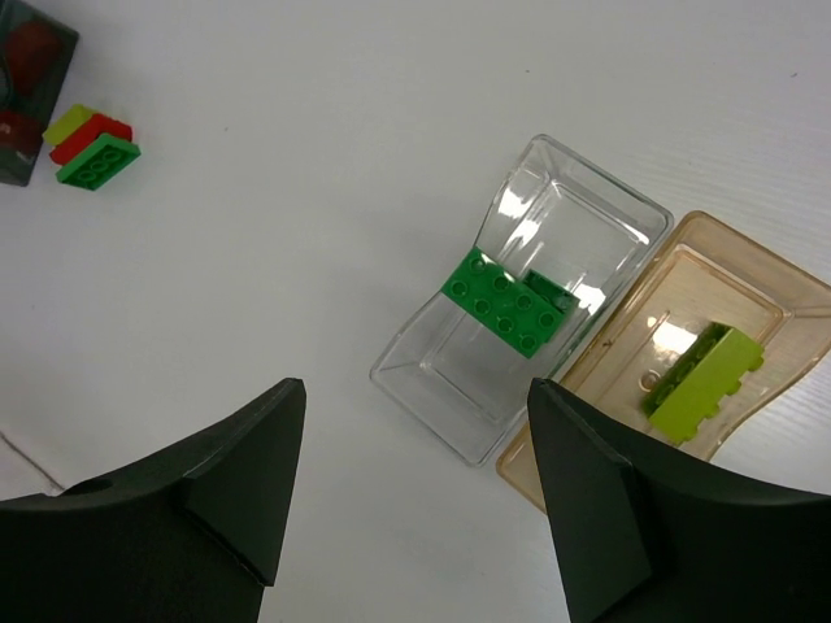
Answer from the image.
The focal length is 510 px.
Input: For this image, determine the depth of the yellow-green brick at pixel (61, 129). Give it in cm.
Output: around 42.1 cm
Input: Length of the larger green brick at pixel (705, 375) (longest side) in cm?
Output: around 6.2 cm
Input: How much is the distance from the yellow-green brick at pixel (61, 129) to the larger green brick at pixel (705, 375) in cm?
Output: around 50.9 cm
